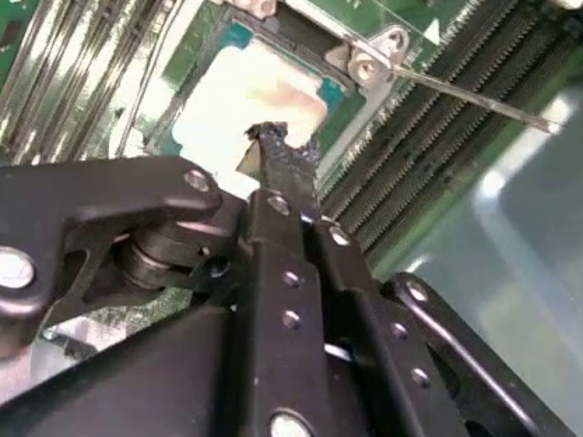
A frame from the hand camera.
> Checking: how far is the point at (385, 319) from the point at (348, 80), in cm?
11.1
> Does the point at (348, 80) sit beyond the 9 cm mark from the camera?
yes
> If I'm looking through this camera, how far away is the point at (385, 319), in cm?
9.9
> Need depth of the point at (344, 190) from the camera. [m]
0.217
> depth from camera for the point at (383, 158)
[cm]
21.2
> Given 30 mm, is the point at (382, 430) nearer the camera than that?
no
